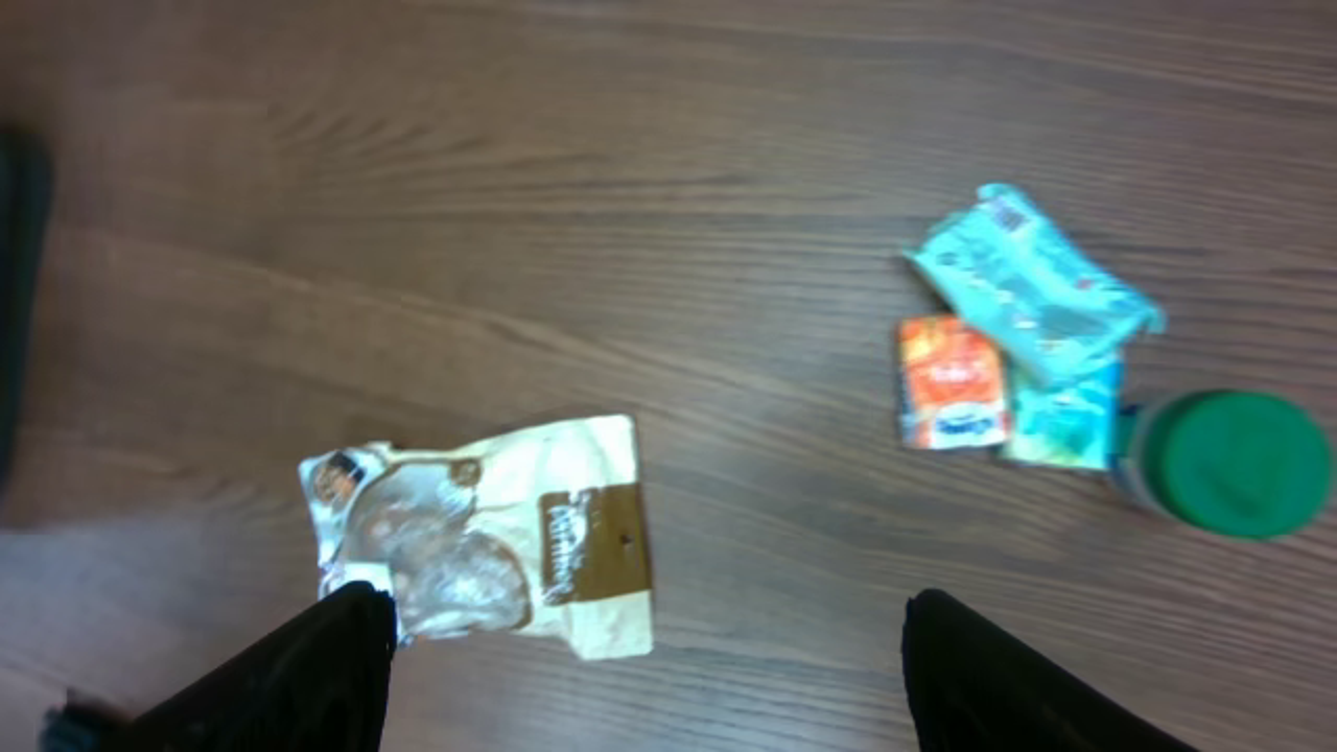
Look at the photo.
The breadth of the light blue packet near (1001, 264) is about 0.066 m.
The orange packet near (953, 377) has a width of 0.053 m.
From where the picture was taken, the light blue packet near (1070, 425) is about 0.361 m away.
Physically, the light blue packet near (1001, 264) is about 0.108 m in length.
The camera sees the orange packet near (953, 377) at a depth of 0.377 m.
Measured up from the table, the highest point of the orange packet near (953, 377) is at 0.029 m.
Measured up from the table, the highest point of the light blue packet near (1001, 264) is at 0.060 m.
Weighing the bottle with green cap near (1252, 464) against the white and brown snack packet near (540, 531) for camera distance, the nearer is the bottle with green cap.
